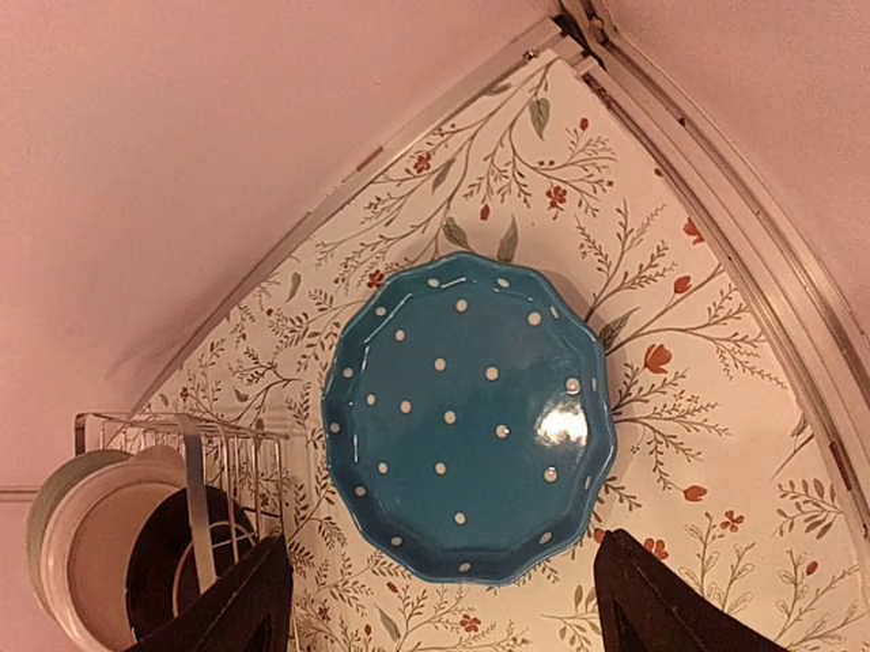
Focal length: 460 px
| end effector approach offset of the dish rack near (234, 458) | 0.25 m |
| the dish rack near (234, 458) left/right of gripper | left |
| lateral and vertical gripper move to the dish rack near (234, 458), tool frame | left 0.19 m, then down 0.20 m |
